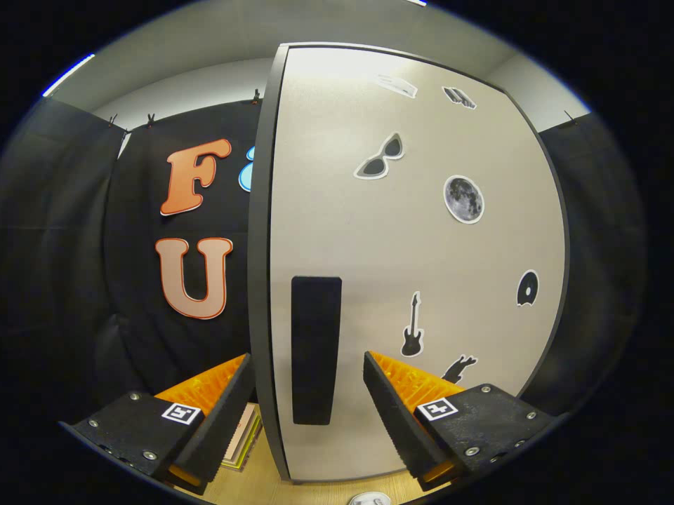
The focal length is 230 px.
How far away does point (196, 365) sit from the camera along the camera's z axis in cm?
68.5

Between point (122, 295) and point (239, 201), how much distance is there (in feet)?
2.29

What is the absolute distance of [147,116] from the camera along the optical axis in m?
0.69

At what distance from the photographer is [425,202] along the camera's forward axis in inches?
7.54

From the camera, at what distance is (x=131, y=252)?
0.66 meters

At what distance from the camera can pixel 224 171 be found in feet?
2.30

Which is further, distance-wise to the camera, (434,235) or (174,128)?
(174,128)

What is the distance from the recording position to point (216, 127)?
27.59 inches

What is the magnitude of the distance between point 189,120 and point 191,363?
1199 millimetres

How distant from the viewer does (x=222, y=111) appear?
2.323 ft

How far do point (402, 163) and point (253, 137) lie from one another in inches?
29.58

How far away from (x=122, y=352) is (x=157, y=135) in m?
1.15

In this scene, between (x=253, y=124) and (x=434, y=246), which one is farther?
(x=253, y=124)

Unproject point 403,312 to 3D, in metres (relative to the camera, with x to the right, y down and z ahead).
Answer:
(0.058, 0.058, 0.187)

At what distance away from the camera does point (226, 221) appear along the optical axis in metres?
0.70

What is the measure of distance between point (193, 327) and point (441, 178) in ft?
2.93

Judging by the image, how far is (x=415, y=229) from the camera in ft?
0.62

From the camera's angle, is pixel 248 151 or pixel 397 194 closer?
pixel 397 194

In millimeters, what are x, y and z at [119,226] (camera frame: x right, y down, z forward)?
(-904, -146, 640)

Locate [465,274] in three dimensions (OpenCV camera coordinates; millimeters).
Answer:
(123, 22, 194)

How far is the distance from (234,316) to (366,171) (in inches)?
27.85
